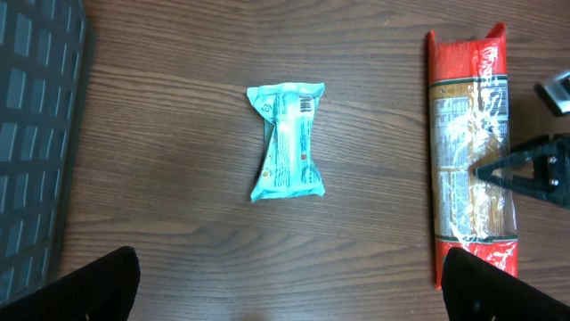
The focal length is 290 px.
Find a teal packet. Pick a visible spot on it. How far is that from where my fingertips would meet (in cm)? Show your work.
Where the fingertips would meet: at (283, 263), depth ~ 9.5 cm
Teal packet: at (286, 102), depth ~ 30.3 cm
Ahead = object depth - fingertip depth = 30.3 - 9.5 = 20.8 cm
Right of the fingertips ~ 0.1 cm
Down from the fingertips ~ -9.5 cm
Straight-line distance = sqrt(ahead**2 + right**2 + down**2) = sqrt(20.8**2 + 0.1**2 + (-9.5)**2) = 22.9 cm
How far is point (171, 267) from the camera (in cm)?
32.4
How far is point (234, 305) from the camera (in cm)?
33.3
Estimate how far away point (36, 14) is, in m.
0.213
